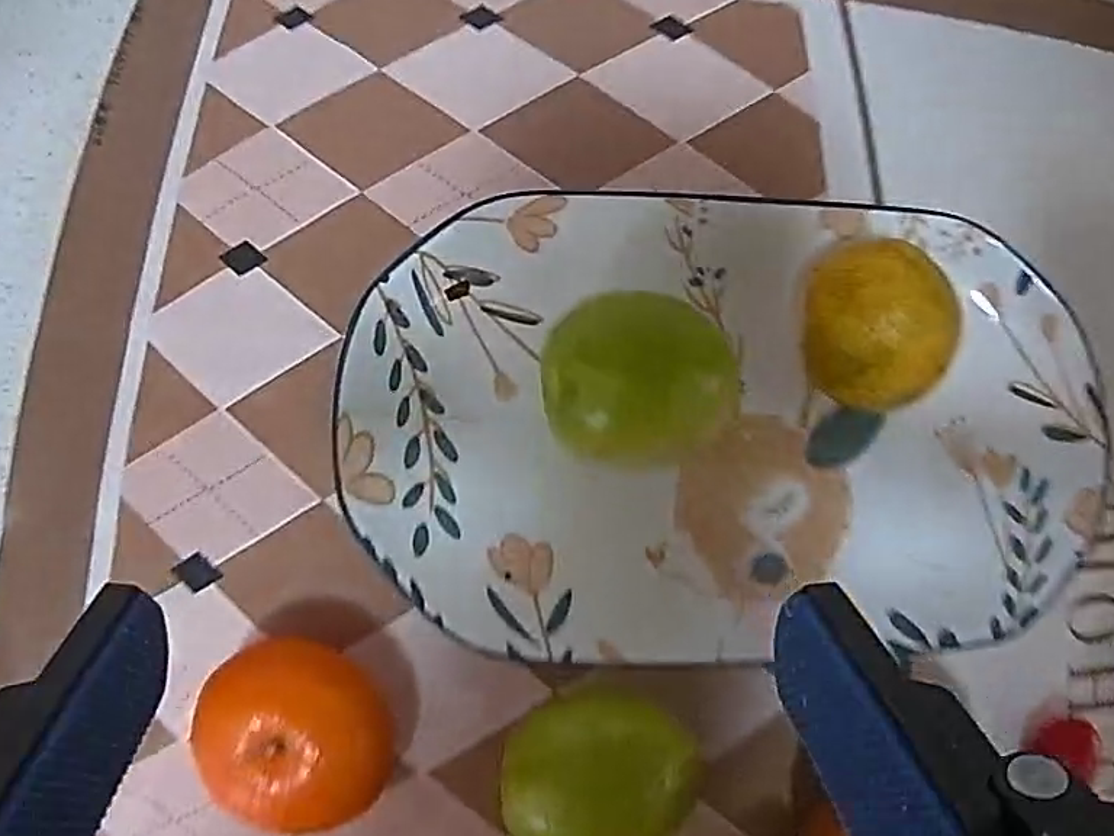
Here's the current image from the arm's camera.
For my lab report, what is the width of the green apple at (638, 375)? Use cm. 6.0 cm.
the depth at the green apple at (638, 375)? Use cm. 24.8 cm.
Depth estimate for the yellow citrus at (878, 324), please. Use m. 0.251 m.
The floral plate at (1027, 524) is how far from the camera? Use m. 0.268 m.
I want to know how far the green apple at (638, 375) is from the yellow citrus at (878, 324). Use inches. 3.1 in.
